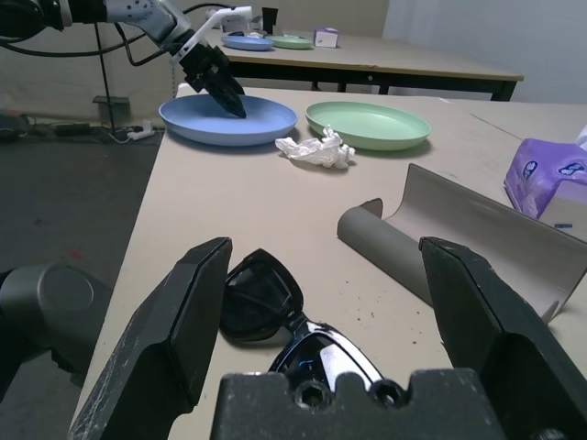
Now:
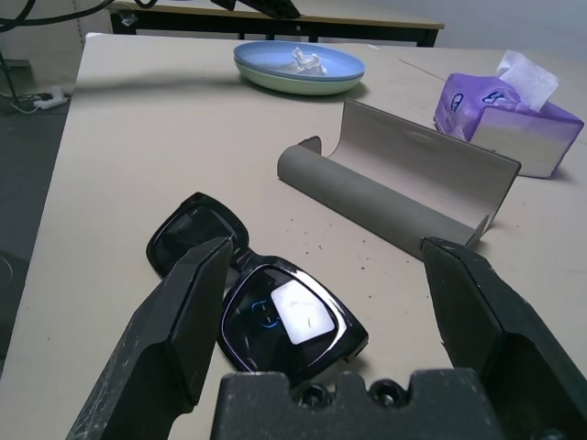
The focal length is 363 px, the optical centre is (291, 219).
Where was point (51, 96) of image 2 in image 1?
[142, 129]
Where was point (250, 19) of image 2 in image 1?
[323, 69]
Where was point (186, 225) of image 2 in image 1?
[246, 278]
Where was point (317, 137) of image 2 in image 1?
[379, 200]
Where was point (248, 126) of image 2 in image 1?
[313, 181]
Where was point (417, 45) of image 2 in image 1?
[492, 98]
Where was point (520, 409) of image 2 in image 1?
on the gripper
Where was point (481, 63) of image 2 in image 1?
[563, 120]
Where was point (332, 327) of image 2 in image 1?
hidden
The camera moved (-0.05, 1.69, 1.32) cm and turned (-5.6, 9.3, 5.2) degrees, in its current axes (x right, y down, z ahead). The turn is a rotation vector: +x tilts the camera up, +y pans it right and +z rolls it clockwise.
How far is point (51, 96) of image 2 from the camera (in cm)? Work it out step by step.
Match in image 1: (142, 129)
Lens distortion: small
Corrected for the turn = (142, 129) rotated by (5.6, -9.3, -5.2) degrees = (51, 99)
Shift in y = 99 - 96 = 3 px, too small to triangulate
Depth by eye: about 236.5 cm
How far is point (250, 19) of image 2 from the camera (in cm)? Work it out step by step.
Match in image 1: (323, 69)
Lens distortion: small
Corrected for the turn = (323, 69) rotated by (5.6, -9.3, -5.2) degrees = (248, 26)
Shift in y = 26 - 19 = 7 px, too small to triangulate
Depth by eye: about 115.0 cm
